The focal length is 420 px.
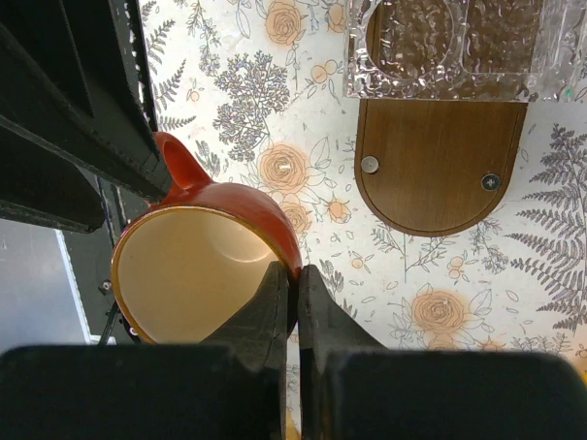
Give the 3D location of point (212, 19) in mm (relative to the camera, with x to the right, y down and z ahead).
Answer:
(-59, -147, 307)

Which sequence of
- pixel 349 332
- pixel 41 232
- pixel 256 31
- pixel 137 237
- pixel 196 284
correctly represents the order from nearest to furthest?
1. pixel 349 332
2. pixel 137 237
3. pixel 196 284
4. pixel 256 31
5. pixel 41 232

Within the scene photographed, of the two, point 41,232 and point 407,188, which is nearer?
point 407,188

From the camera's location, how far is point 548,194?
286mm

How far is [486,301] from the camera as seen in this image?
0.326 meters

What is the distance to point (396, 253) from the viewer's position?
0.333 metres

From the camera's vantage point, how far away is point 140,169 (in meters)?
0.106

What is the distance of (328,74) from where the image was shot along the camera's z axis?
0.298 meters

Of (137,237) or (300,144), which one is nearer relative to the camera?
(137,237)

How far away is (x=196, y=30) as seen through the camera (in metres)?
0.313

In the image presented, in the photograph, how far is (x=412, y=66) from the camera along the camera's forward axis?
0.184 metres

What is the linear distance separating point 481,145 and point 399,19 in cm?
11.7

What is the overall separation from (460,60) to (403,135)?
0.096 meters

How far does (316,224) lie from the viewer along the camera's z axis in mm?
343

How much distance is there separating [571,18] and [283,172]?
213 mm

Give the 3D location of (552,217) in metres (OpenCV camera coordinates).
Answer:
(0.182, -0.002, 0.290)

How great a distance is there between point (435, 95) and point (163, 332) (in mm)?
150

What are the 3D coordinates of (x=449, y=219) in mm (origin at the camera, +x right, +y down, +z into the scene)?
(106, 0, 284)

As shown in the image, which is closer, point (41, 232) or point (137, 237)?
point (137, 237)

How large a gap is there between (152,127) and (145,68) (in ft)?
0.155

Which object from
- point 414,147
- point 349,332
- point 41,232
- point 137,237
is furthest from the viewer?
point 41,232

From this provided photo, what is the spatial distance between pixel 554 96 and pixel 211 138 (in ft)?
0.804

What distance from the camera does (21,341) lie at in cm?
50.6
